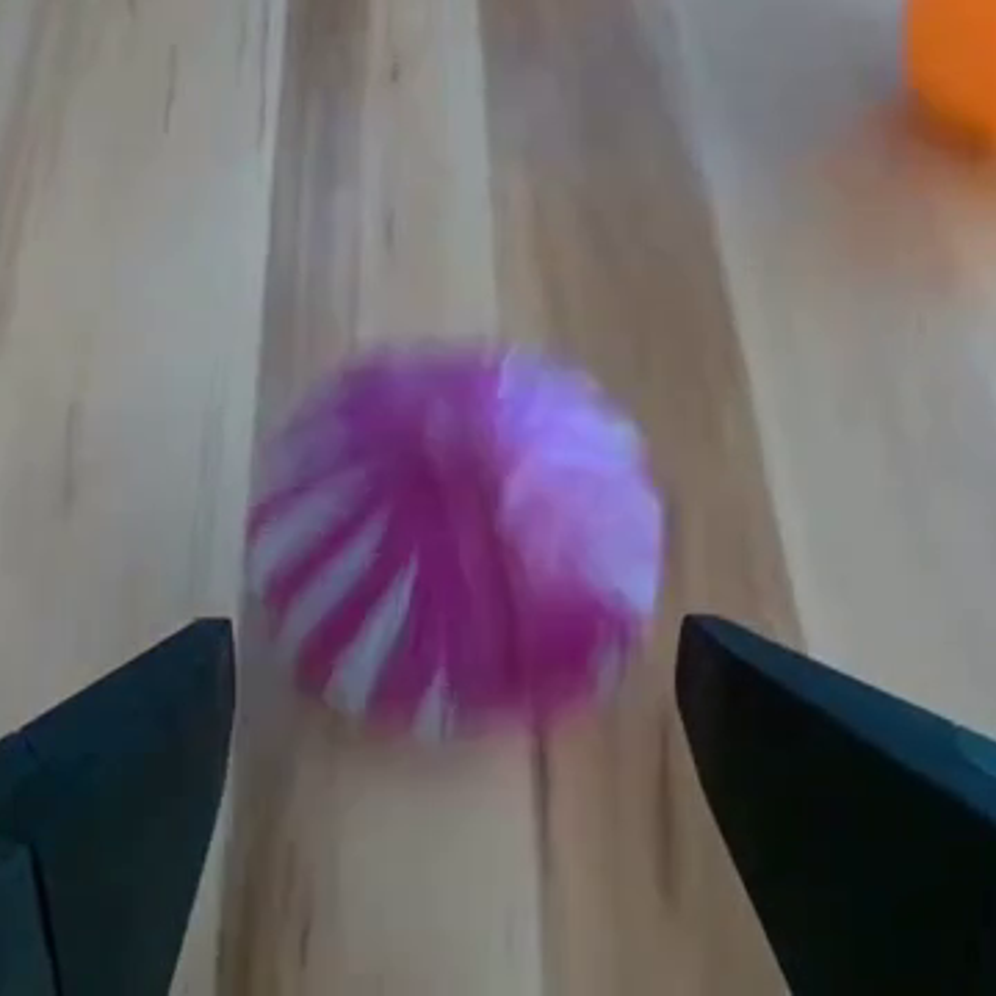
Operator: Give the along-axis distance from the fingertip plane to the magenta white-striped ball seen at (455, 540). (in cm) Roughly is fine.
Robot: about 1cm
Operator: Am I supposed to move up or down in my camera frame to point at the magenta white-striped ball seen at (455, 540)?
Robot: up
